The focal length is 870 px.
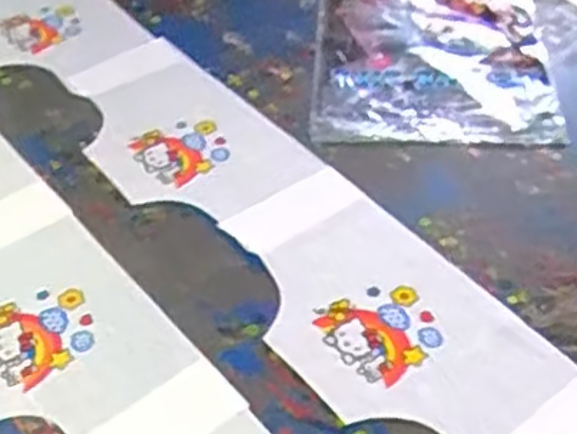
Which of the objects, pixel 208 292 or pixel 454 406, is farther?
pixel 208 292

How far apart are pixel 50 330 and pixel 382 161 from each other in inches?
12.04

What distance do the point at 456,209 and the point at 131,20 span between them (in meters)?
0.404

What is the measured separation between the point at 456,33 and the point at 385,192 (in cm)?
24.9

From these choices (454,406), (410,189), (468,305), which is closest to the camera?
(454,406)

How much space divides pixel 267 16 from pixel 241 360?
1.384 ft

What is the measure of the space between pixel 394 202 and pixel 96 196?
24.3cm

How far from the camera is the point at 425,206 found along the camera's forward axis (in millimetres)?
699

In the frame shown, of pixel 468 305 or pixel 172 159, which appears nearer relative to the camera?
pixel 468 305

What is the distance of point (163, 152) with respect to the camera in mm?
756

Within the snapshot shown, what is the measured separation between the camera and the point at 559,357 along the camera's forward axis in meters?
0.596

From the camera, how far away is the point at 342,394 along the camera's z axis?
57.8 centimetres

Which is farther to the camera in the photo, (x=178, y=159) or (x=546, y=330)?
(x=178, y=159)

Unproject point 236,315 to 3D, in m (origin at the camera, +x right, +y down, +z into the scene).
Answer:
(-0.037, 0.070, 0.623)

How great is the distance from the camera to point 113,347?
61.3 cm

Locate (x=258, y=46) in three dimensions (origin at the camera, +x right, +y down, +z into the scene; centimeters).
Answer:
(-2.9, -16.6, 85.5)

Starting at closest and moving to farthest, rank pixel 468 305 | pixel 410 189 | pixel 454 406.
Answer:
pixel 454 406 < pixel 468 305 < pixel 410 189

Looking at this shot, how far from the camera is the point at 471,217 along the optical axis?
0.690 meters

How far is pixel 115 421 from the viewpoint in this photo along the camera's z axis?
57.2cm

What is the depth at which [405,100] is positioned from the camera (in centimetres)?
79.9

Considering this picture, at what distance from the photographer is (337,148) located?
76.0 centimetres

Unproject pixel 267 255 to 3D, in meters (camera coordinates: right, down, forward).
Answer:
(-0.017, 0.030, 0.678)

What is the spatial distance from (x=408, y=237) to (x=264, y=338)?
0.144 meters
